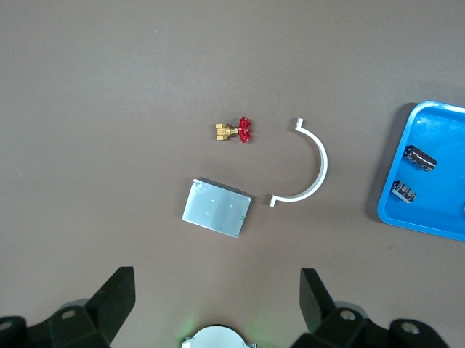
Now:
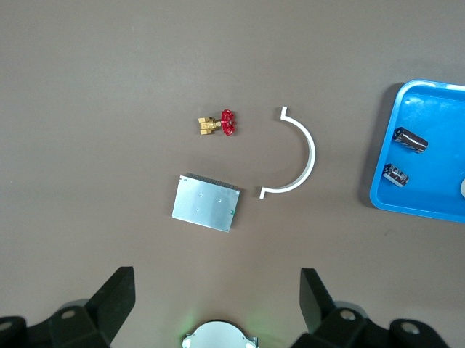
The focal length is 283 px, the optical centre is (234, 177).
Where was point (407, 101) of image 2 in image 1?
[418, 121]
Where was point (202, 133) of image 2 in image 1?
[218, 138]
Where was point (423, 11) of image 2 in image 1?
[439, 37]
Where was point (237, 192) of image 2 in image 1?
[249, 199]
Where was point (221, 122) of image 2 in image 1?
[239, 130]
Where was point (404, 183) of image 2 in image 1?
[411, 199]
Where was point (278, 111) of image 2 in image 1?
[294, 122]
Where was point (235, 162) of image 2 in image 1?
[248, 169]
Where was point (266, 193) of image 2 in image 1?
[277, 201]
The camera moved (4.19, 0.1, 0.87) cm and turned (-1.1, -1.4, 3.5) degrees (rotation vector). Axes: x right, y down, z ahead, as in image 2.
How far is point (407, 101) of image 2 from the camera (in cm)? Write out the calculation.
Match in image 1: (418, 121)
Lens distortion: small
With the camera's turn undone = (418, 121) rotated by (1.1, 1.4, -3.5) degrees = (425, 103)
Shift in x = 425 − 407 = 18 px
Pixels from centre = 425 − 234 = 191 px
Depth = (focal length × move right − pixels from centre × move ahead) / shift = (283 × 4.19 − 191 × 0.87) / 18 = (1185.77 − 166.17) / 18 = 1019.6 / 18 = 56.6 cm
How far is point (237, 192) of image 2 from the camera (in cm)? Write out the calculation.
Match in image 1: (249, 199)
Lens distortion: small
With the camera's turn undone = (249, 199) rotated by (1.1, 1.4, -3.5) degrees = (257, 192)
Shift in x = 257 − 237 = 20 px
Pixels from centre = 257 − 234 = 23 px
Depth = (focal length × move right − pixels from centre × move ahead) / shift = (283 × 4.19 − 23 × 0.87) / 20 = (1185.77 − 20.01) / 20 = 1165.76 / 20 = 58.3 cm
